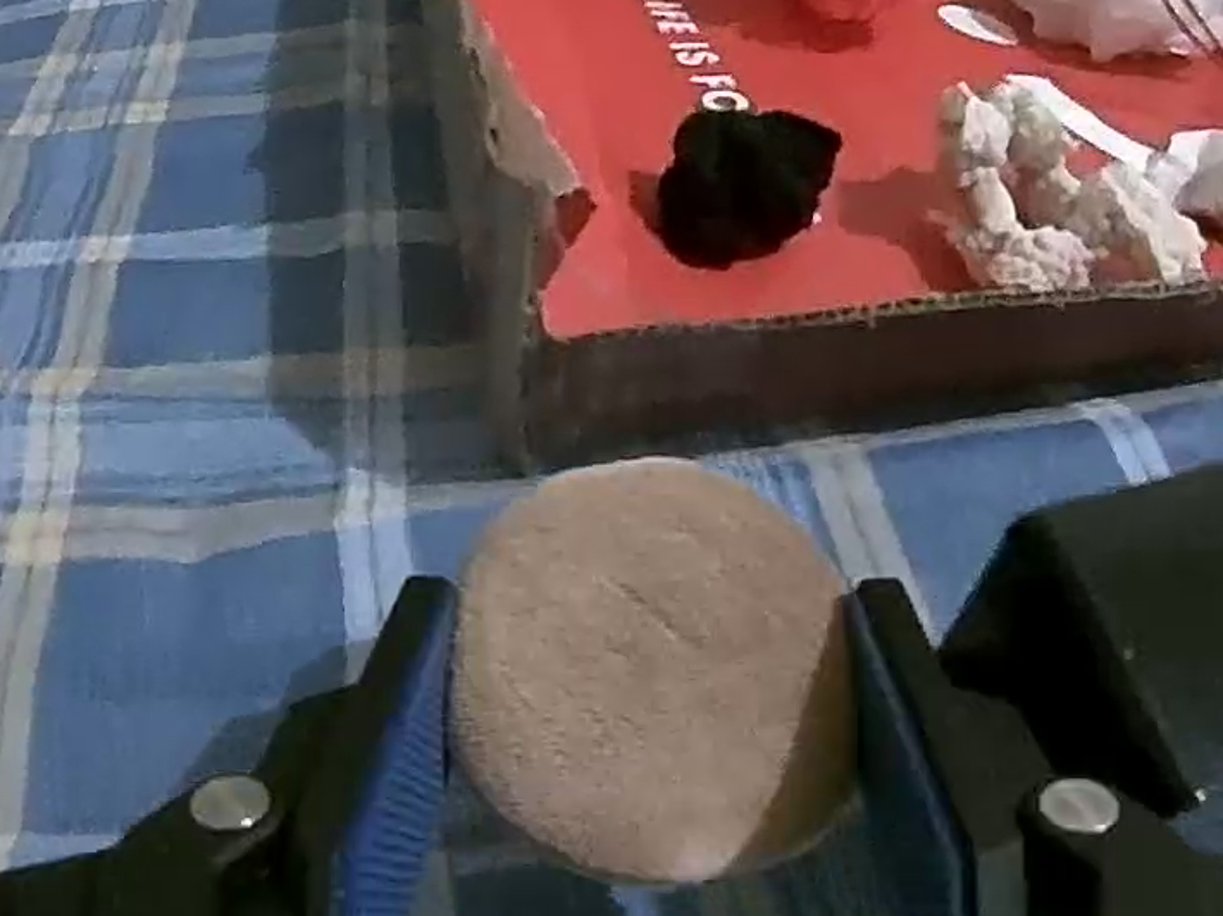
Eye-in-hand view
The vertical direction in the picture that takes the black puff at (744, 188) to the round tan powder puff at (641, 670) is down.
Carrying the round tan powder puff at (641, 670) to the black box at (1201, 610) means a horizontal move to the right in the frame.
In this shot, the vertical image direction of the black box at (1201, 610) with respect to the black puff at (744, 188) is down.
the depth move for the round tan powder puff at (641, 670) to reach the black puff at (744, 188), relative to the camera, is farther
